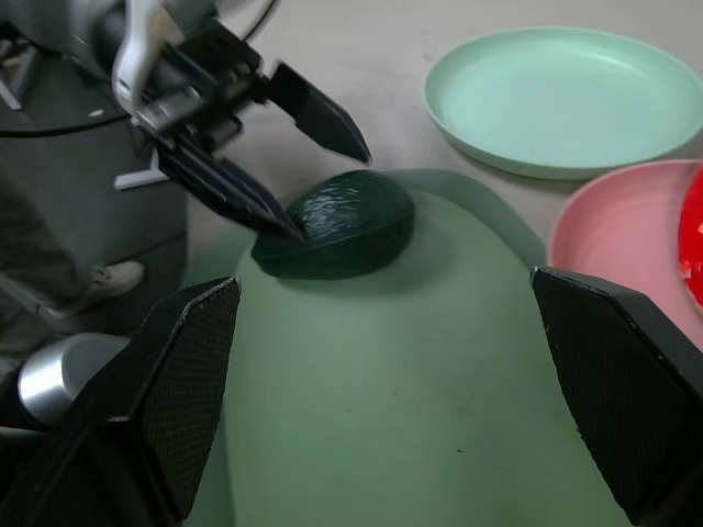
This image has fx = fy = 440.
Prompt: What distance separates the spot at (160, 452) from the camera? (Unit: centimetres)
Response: 6.0 centimetres

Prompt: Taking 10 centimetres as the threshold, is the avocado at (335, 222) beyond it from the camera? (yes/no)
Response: yes

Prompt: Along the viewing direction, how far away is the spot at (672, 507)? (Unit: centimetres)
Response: 6.0 centimetres

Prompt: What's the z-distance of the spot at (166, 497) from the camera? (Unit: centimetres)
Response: 6.3 centimetres

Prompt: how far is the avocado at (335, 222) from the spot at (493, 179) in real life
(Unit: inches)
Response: 4.9 inches

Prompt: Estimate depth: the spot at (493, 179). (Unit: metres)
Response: 0.280 metres

